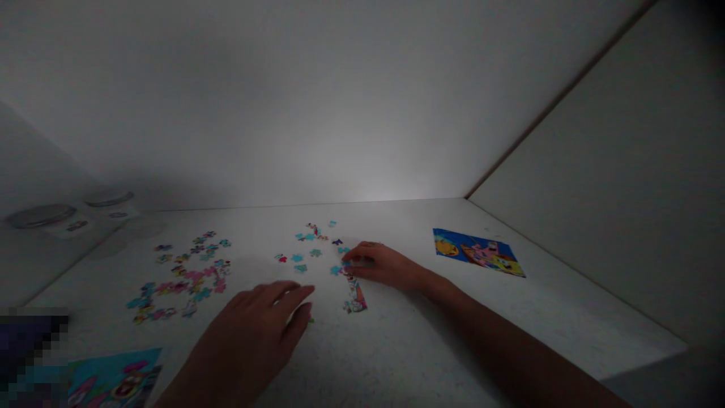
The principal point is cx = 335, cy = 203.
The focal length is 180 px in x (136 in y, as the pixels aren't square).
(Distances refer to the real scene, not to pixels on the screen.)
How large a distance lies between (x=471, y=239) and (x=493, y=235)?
2.83 inches

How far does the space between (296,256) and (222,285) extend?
12.6cm

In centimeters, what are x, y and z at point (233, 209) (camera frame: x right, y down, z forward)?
(-24.2, 2.0, 42.1)

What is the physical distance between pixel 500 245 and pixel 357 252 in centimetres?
34.8

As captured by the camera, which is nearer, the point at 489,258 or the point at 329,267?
the point at 329,267

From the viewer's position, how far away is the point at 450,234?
0.418 meters

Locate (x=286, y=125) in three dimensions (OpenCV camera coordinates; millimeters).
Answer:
(-108, -230, 395)

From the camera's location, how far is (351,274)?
0.311m

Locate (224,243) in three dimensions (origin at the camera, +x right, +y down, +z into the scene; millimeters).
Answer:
(-221, 107, 354)

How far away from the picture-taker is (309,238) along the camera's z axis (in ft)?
1.242

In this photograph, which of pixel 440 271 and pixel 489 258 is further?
pixel 489 258

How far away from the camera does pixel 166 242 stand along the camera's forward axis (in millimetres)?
348

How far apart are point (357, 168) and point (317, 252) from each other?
0.901 ft

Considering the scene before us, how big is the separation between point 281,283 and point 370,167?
1.206 feet

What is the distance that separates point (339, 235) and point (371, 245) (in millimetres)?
93

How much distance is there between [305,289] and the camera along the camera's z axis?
22.5cm

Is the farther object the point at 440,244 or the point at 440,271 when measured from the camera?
the point at 440,244

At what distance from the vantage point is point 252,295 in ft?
0.627

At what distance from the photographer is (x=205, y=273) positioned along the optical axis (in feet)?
0.974

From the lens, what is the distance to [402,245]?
37.7cm

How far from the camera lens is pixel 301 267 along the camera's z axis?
12.57 inches
